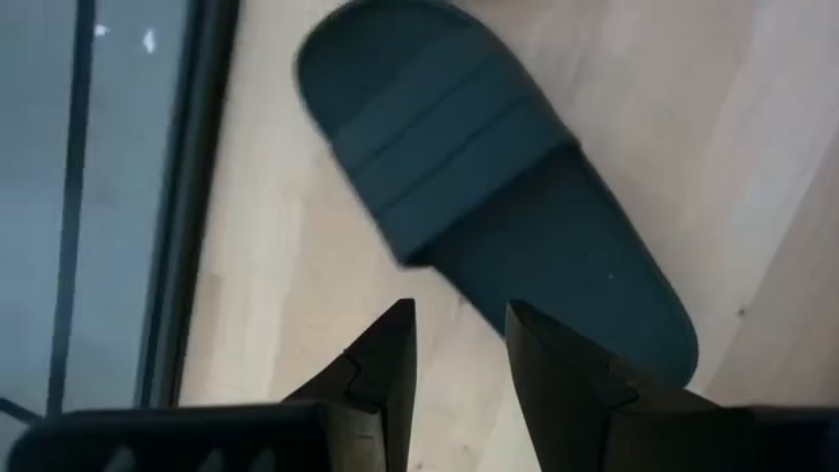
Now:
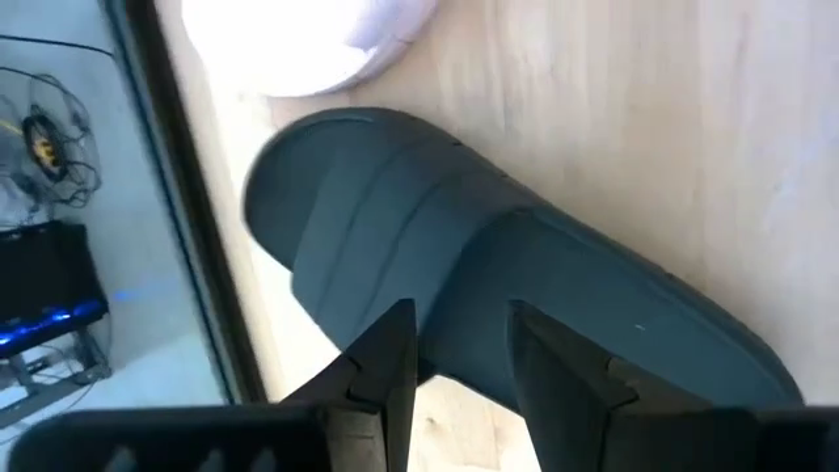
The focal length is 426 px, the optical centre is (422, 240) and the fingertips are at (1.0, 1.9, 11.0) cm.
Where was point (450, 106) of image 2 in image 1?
[530, 53]
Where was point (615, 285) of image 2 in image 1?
[607, 238]
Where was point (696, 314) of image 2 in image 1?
[654, 274]
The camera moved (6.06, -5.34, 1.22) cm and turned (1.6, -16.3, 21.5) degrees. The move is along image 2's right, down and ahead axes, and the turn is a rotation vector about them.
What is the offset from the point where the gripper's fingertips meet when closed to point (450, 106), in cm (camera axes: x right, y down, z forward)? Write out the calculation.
Match in image 1: (530, 53)
Lens distortion: small
With the camera's turn undone = (530, 53) rotated by (-1.6, 16.3, -21.5) degrees = (582, -2)
Parallax in x = 582 - 450 = 132 px
Pixels from centre = 582 - 422 = 160 px
Depth = (focal length * move right - pixels from centre * move ahead) / parallax = (426 * 6.06 - 160 * 1.22) / 132 = (2581.56 - 195.2) / 132 = 2386.36 / 132 = 18.1 cm
Right of the camera = (x - centre x) * depth / focal length = (450 - 422) * 18.1 / 426 = 1.2 cm
Down from the camera = (y - centre y) * depth / focal length = (106 - 240) * 18.1 / 426 = -5.7 cm
Offset = (right, down, depth) - fingertips = (1.2, -5.7, 18.1) - (1.0, 1.9, 11.0) = (0.2, -7.6, 7.1) cm
Would closing now pinch that exact spot? no
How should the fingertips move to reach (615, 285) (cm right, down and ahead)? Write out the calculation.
Match in image 1: (607, 238)
Lens distortion: small
With the camera's turn undone = (607, 238) rotated by (-1.6, 16.3, -21.5) degrees = (758, 145)
Parallax in x = 758 - 615 = 143 px
Pixels from centre = 758 - 422 = 336 px
Depth = (focal length * move right - pixels from centre * move ahead) / parallax = (426 * 6.06 - 336 * 1.22) / 143 = (2581.56 - 409.92) / 143 = 2171.64 / 143 = 15.2 cm
Right of the camera = (x - centre x) * depth / focal length = (615 - 422) * 15.2 / 426 = 6.9 cm
Down from the camera = (y - centre y) * depth / focal length = (285 - 240) * 15.2 / 426 = 1.6 cm
Offset = (right, down, depth) - fingertips = (6.9, 1.6, 15.2) - (1.0, 1.9, 11.0) = (5.9, -0.3, 4.2) cm
Would closing now pinch that exact spot? no
